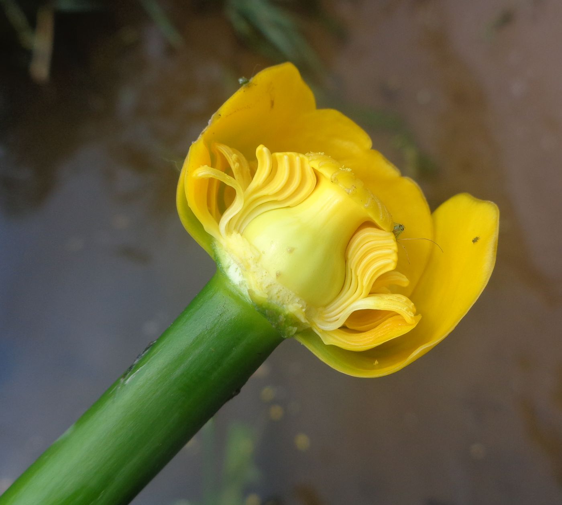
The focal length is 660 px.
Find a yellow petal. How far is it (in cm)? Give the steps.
Pixel: (432, 289)
Edge pixels: (356, 375), (498, 210)
Apparent span = √((498 − 356)² + (375 − 210)²) = 218 px
Real span ≈ 3.0 cm
Depth = focal length × real span ÷ apparent span = 660 × 3.0 ÷ 218 = 9.1 cm
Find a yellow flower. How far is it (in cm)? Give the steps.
Pixel: (330, 230)
Edge pixels: (206, 129), (453, 326)
Apparent span = √((453 − 206)² + (326 − 129)²) = 316 px
Real span ≈ 4.2 cm
Depth = focal length × real span ÷ apparent span = 660 × 4.2 ÷ 316 = 8.8 cm
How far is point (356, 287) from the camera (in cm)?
8.8
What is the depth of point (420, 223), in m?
0.096
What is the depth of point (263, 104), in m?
0.088
